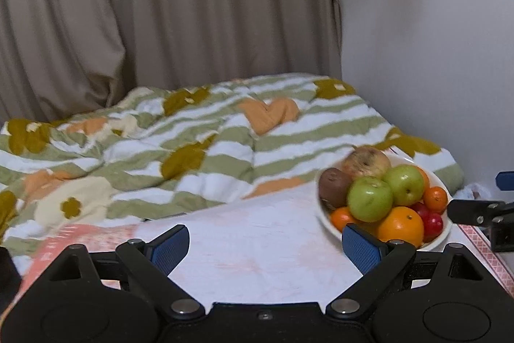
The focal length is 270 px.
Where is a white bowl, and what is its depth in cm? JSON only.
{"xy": [433, 243], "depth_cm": 26.2}
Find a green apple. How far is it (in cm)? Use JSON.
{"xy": [370, 198], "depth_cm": 27.9}
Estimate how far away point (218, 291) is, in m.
0.280
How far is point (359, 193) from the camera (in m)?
0.285
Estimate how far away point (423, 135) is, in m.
0.903
